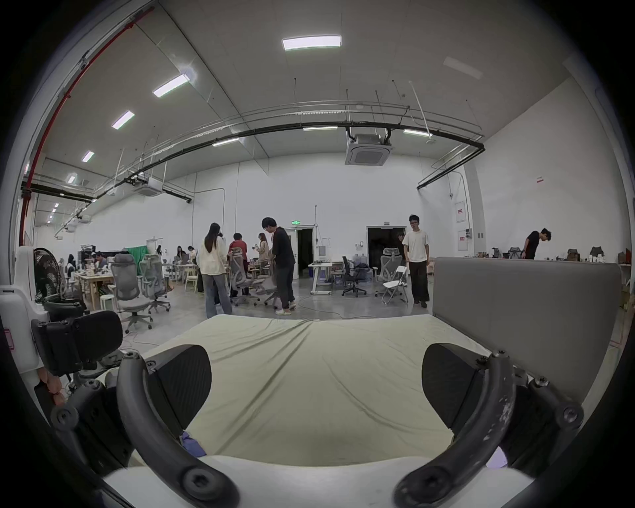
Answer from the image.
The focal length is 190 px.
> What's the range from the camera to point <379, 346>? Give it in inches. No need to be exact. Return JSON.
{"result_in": 39}
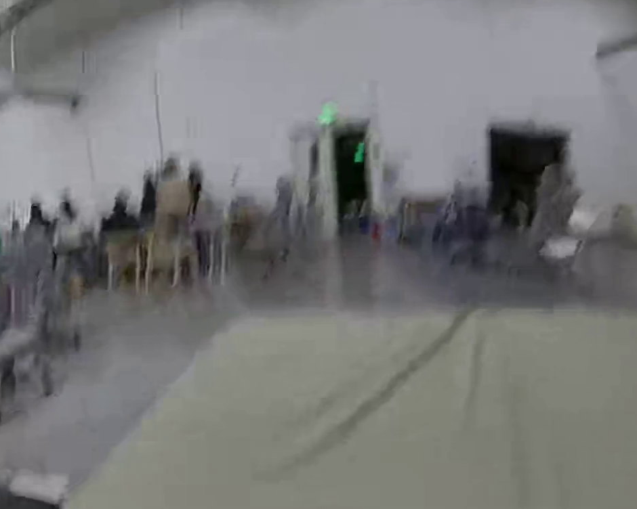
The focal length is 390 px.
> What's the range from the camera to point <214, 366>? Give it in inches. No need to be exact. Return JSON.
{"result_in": 43}
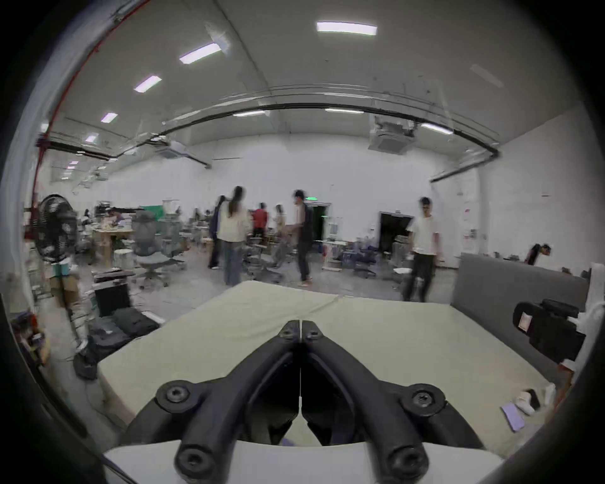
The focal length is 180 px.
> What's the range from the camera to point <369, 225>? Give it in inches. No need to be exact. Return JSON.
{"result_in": 268}
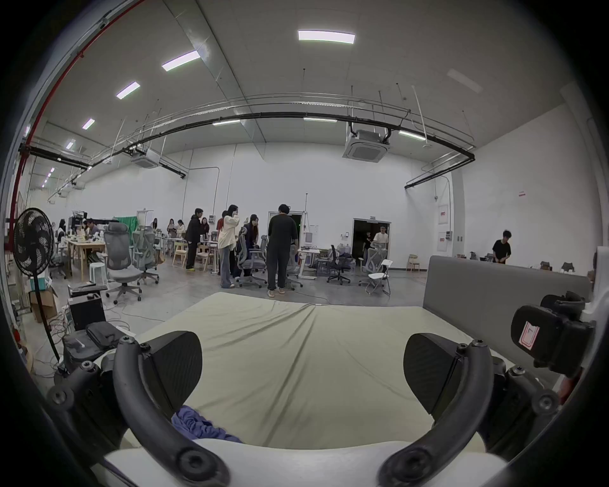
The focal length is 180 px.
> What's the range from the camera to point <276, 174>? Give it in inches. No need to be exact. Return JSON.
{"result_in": 280}
